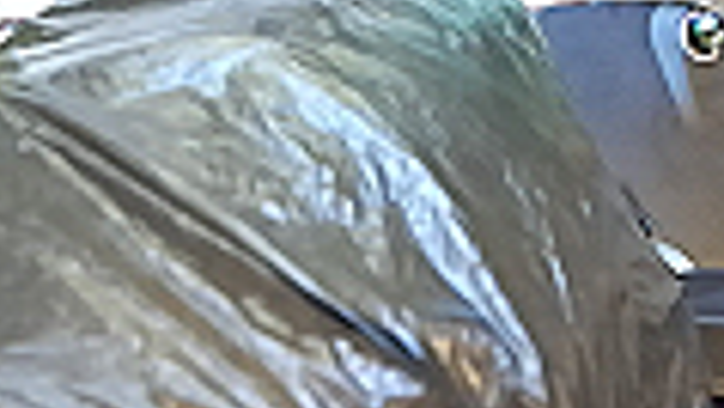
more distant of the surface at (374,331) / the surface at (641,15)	the surface at (641,15)
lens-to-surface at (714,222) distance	54.0 cm
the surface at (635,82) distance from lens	55.3 cm
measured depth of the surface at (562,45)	53.8 cm
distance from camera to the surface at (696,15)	57.1 cm
